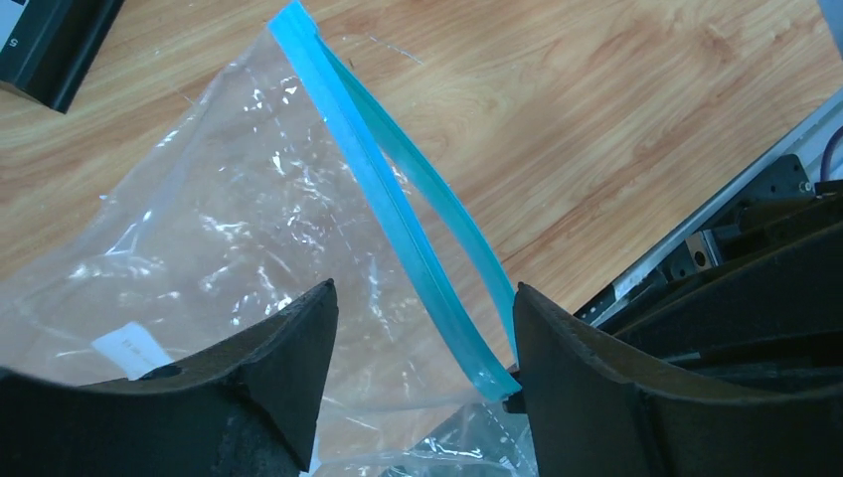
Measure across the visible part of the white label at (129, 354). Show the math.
Physical span ~ 2.4 cm
Edges: (118, 366), (150, 334)
Span in pixels = sqrt((150 - 118)**2 + (366 - 334)**2) = 45 px
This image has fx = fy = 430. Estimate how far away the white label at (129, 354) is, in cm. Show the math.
Distance = focal length * physical span / span in pixels = 430 * 2.4 / 45 = 22.9 cm
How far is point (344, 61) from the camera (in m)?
0.28
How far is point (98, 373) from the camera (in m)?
0.24
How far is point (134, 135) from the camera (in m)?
0.24
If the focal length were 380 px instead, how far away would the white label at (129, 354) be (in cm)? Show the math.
Distance = focal length * physical span / span in pixels = 380 * 2.4 / 45 = 20.3 cm
